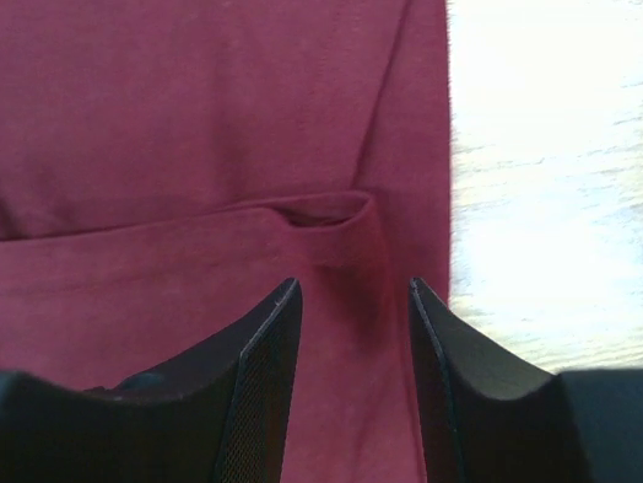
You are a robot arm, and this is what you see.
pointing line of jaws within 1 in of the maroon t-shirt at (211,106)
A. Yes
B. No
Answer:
B. No
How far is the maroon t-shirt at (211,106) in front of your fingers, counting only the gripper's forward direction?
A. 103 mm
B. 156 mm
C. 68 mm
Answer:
C. 68 mm
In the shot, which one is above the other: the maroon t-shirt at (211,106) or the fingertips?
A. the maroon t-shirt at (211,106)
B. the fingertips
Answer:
A. the maroon t-shirt at (211,106)
